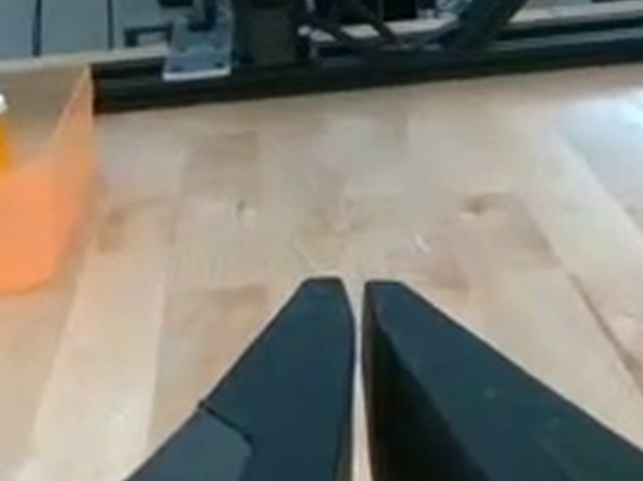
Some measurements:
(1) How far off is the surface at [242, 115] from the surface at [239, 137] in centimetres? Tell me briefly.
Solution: Roughly 4.3 centimetres.
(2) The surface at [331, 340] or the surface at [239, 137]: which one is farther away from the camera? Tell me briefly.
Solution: The surface at [239, 137].
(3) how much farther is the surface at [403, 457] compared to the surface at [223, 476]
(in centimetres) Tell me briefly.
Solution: Looks like 2.2 centimetres.
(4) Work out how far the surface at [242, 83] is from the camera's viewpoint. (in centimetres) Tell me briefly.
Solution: Its depth is about 74.0 centimetres.
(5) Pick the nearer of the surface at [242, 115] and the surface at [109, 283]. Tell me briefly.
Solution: The surface at [109, 283] is closer to the camera.
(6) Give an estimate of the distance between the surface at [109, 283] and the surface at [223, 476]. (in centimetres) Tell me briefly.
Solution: Approximately 45.2 centimetres.
